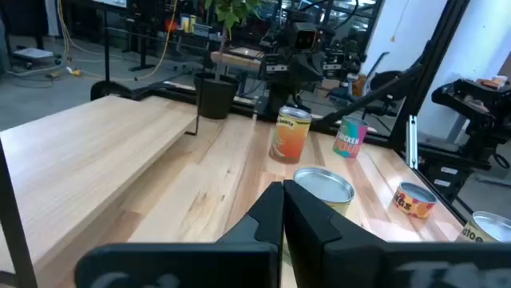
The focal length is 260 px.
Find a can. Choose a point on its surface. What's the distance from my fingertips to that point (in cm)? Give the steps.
Where the fingertips would meet: at (281, 192), depth ≈ 11.0 cm
Can: at (293, 120), depth ≈ 49.1 cm
Ahead = object depth - fingertip depth = 49.1 - 11.0 = 38.1 cm
Right of the fingertips ≈ 5.7 cm
Down from the fingertips ≈ -6.9 cm
Straight-line distance = sqrt(ahead^2 + right^2 + down^2) = sqrt(38.1^2 + 5.7^2 + (-6.9)^2) = 39.1 cm
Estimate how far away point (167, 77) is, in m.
4.597
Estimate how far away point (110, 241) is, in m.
0.277
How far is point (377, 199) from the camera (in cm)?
47.0
